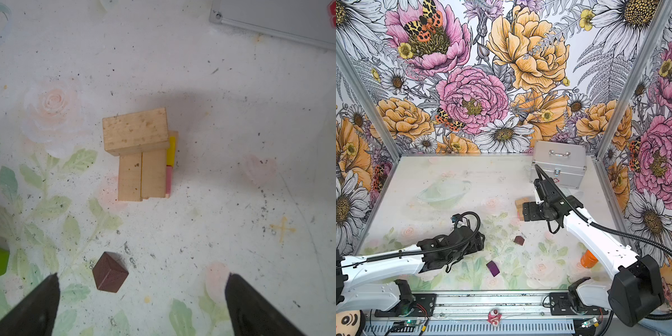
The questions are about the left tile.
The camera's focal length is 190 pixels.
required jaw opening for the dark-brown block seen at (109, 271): 40 mm
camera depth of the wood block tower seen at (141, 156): 195 mm
